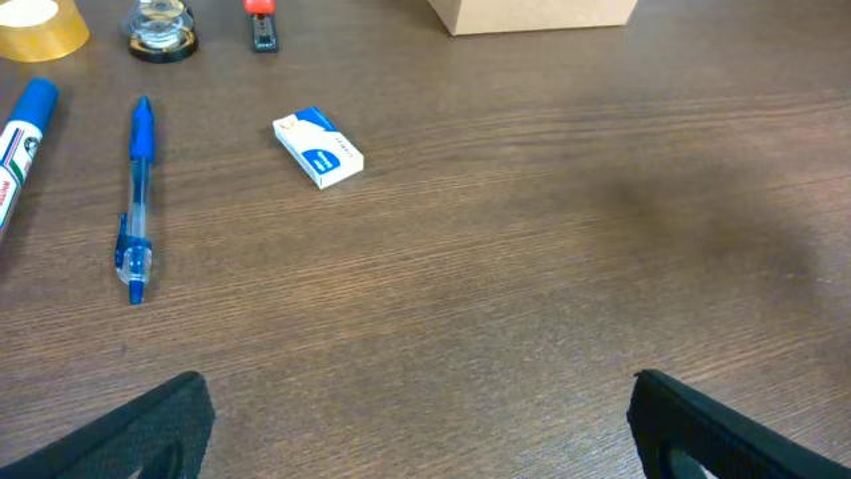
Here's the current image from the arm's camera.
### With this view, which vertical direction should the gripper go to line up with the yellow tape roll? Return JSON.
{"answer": "up"}

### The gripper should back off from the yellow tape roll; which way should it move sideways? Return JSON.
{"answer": "right"}

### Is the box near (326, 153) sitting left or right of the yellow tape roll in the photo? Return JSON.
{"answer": "right"}

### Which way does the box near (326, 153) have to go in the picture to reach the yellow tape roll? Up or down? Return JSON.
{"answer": "up"}

